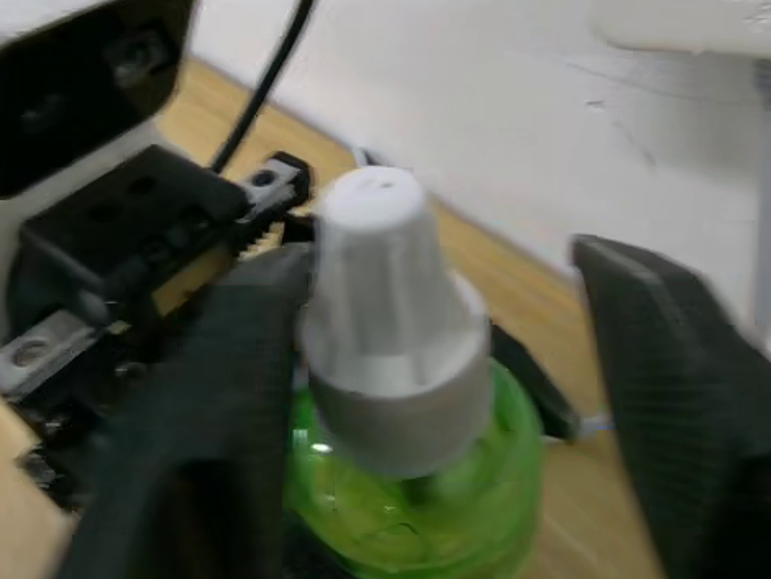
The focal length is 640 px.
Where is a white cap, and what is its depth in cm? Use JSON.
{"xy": [396, 328], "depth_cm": 8.6}
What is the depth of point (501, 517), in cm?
10.3
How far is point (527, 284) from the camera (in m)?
0.331
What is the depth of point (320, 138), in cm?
44.0
